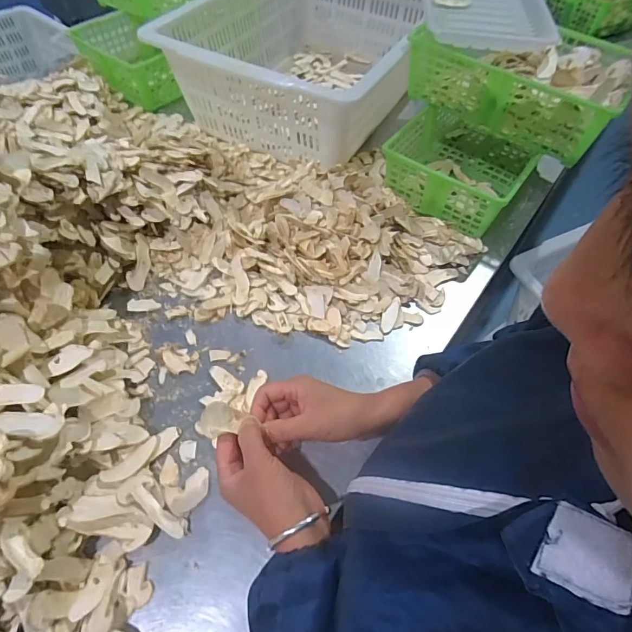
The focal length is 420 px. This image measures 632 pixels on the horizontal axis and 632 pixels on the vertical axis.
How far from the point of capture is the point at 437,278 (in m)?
0.65

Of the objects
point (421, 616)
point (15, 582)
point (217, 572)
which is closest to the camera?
point (421, 616)

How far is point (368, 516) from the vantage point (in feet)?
0.96

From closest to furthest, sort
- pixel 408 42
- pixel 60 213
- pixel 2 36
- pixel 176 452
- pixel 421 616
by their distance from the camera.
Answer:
pixel 421 616
pixel 176 452
pixel 60 213
pixel 408 42
pixel 2 36

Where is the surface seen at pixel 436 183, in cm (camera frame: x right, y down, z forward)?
(19.5, -21.4, 66.3)

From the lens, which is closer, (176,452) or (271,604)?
(271,604)

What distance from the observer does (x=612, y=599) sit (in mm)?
139

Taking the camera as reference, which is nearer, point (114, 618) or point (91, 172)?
point (114, 618)

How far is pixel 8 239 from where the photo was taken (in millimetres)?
421

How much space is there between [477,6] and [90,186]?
2.498ft

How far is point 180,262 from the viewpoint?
64.0cm

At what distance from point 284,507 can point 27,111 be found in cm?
72.7

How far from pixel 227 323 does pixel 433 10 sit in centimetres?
67.8

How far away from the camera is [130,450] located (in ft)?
1.54

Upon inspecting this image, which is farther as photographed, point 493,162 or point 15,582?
point 493,162

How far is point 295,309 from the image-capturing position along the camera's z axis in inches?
23.55

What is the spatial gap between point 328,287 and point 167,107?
0.63 m

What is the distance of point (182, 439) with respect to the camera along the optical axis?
501 millimetres

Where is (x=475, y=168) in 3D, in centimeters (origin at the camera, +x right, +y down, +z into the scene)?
(32.0, -29.5, 81.7)

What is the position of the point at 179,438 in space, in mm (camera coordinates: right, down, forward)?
(-157, 141, 499)

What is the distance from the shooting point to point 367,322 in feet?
1.96

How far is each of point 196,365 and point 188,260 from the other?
0.18m

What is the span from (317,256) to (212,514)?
364 mm
